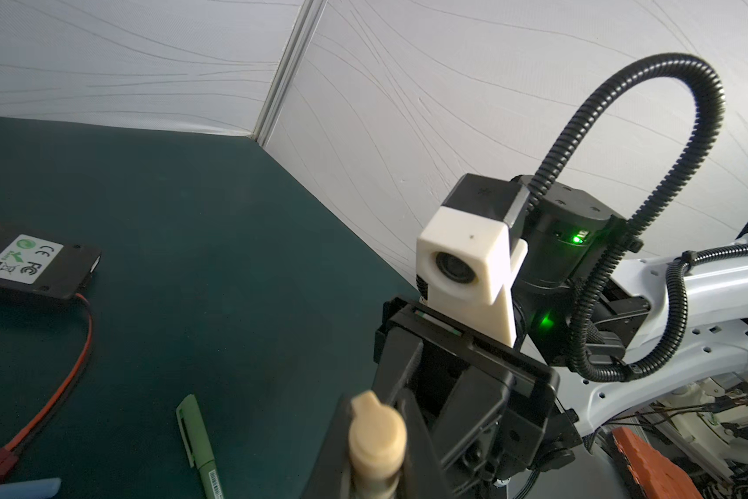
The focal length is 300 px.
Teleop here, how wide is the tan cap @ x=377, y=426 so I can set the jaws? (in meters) Around 0.013 m
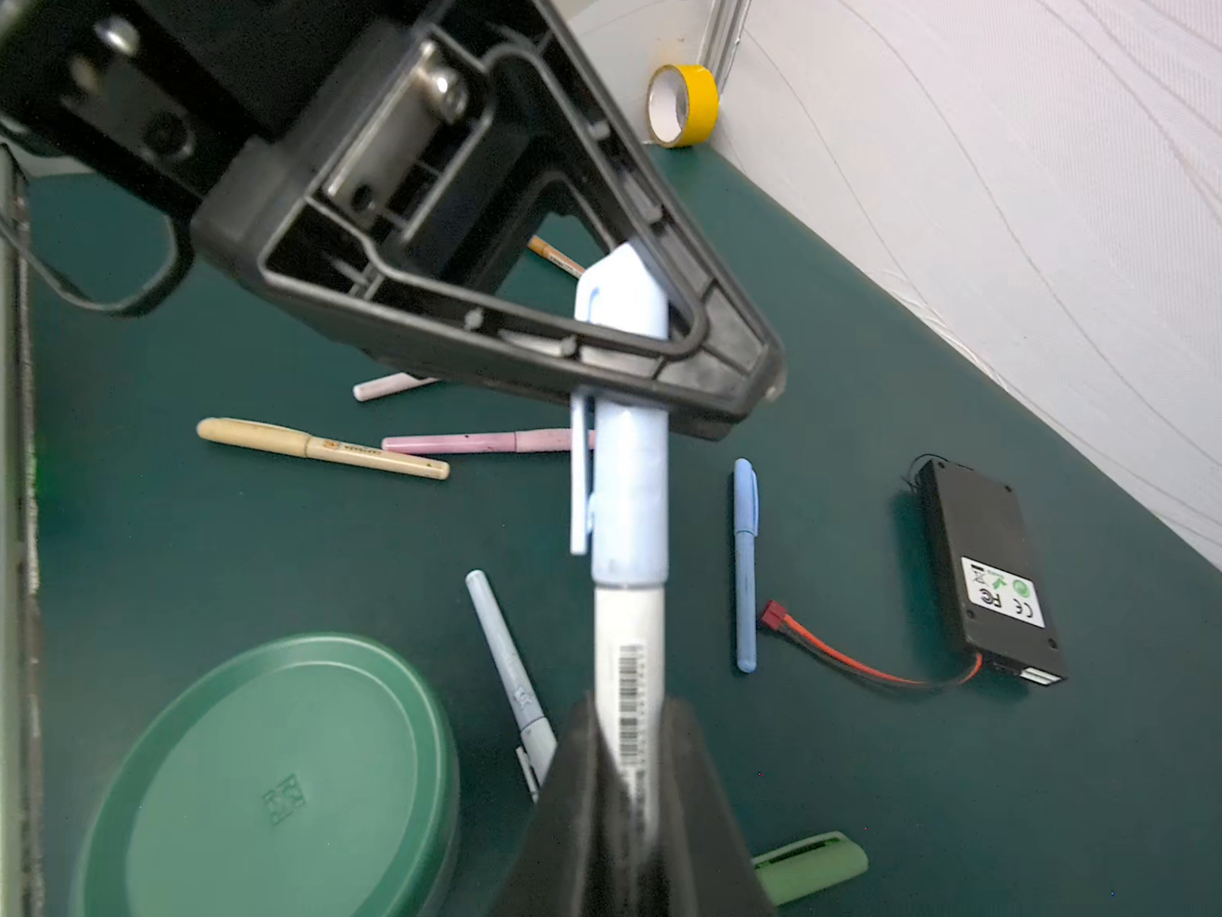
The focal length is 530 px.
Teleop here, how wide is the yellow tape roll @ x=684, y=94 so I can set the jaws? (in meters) Around 0.098 m
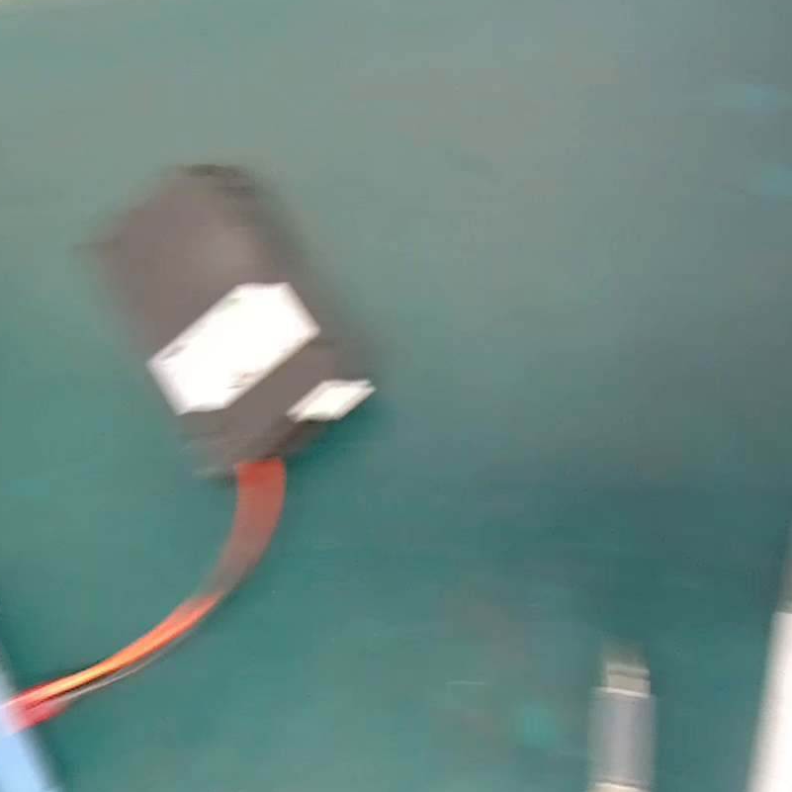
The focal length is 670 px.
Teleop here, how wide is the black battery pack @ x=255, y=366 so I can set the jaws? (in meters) Around 0.079 m
